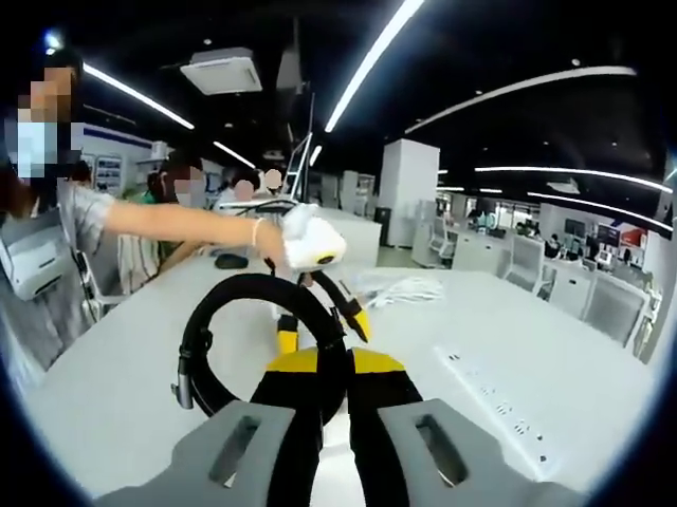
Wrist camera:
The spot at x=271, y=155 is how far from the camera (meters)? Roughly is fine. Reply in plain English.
In camera coordinates, the spot at x=271, y=155 has a depth of 4.8 meters.
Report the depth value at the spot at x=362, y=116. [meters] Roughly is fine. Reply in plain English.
In camera coordinates, the spot at x=362, y=116 has a depth of 3.9 meters.
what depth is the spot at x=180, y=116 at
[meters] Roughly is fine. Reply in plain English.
The depth of the spot at x=180, y=116 is 2.9 meters.
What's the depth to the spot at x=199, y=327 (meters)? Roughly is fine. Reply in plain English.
The spot at x=199, y=327 is at a depth of 0.1 meters.
